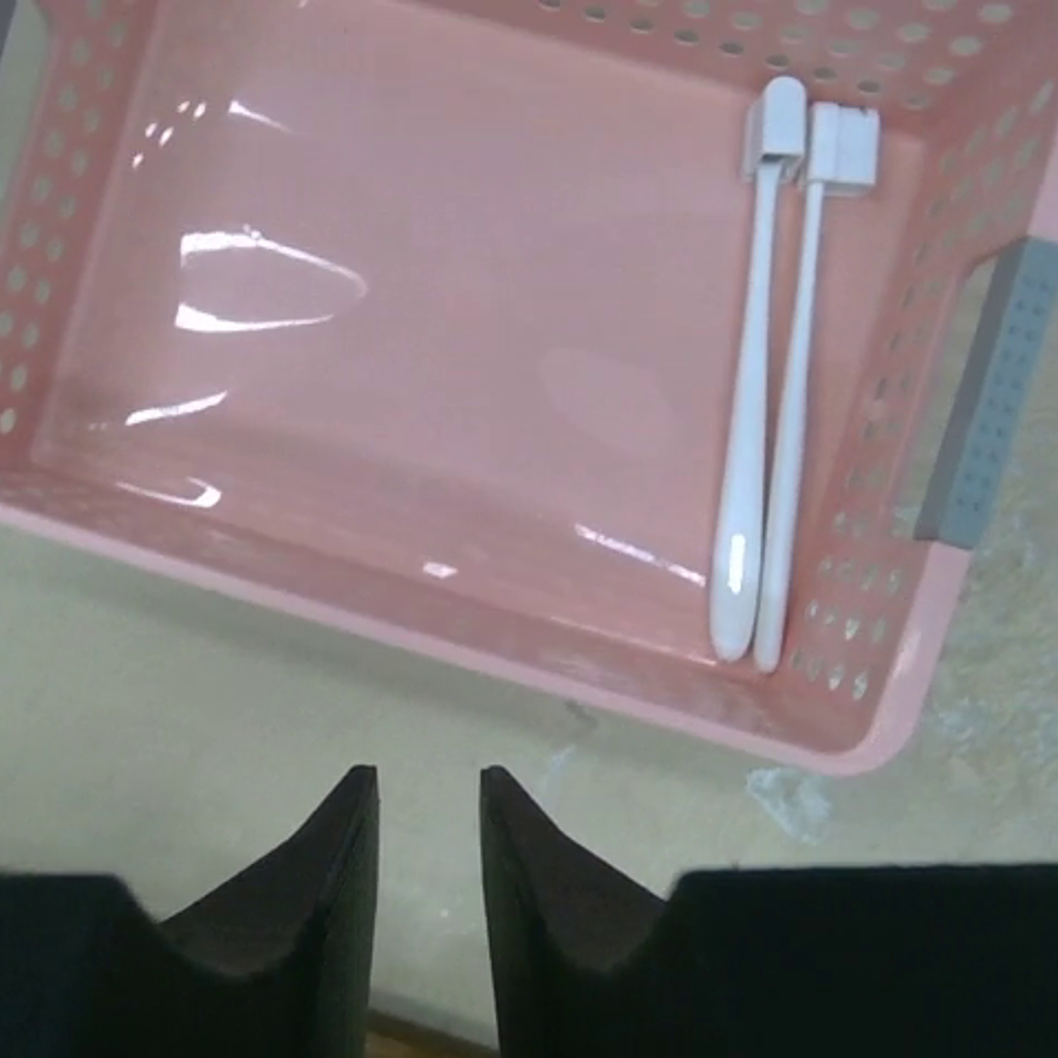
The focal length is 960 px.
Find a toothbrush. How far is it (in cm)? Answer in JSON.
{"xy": [774, 122], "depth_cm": 29.7}
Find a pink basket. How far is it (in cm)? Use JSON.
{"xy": [320, 364], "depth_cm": 33.1}
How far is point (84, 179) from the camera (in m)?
0.320
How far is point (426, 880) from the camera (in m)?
0.334
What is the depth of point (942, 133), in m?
0.301
